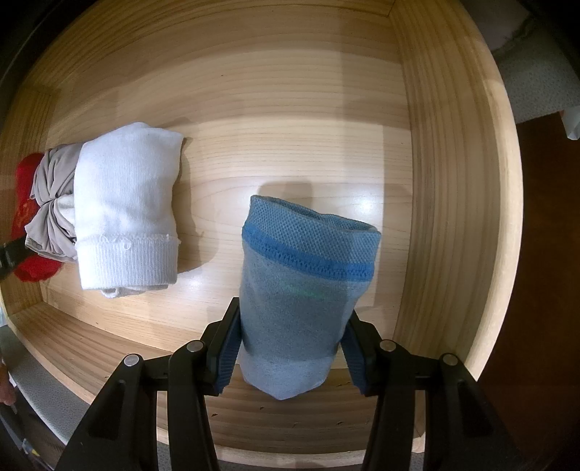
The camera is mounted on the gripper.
pixel 177,360 observed depth	2.5 inches
depth of pixel 396,129	4.7 inches
nearer the camera, the drawer located at 290,98 or pixel 119,273	pixel 119,273
spatial distance the drawer located at 290,98 to the light blue roll located at 301,290	4.4 inches
the light blue roll located at 301,290 distance to camera	3.0 inches
viewer distance to pixel 371,357	2.7 inches
